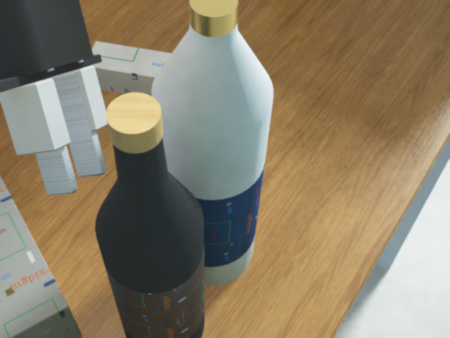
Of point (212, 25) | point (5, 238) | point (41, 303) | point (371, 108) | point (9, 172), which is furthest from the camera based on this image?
point (371, 108)

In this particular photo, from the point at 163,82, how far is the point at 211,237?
16.1 centimetres

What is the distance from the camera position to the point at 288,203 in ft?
2.142

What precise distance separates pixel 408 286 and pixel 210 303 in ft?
3.313

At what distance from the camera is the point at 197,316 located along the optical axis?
0.505 metres

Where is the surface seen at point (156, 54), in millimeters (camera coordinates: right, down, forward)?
(-84, -140, 729)

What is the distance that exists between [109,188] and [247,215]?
208 millimetres

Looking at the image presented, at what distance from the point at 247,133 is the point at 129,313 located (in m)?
0.173

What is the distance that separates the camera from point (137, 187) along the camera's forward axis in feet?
1.173

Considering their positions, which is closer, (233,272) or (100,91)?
(100,91)

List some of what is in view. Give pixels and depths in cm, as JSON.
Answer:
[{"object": "bottle", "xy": [217, 131], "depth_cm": 40.4}]

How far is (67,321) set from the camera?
52.0 cm

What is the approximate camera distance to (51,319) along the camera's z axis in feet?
1.645

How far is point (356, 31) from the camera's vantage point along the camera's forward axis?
82.3cm

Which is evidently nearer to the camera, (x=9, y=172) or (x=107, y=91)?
(x=9, y=172)

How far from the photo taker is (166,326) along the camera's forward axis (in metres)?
0.477

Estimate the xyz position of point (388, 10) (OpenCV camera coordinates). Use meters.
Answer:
(0.233, -0.225, 0.850)

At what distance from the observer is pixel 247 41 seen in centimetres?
80.5
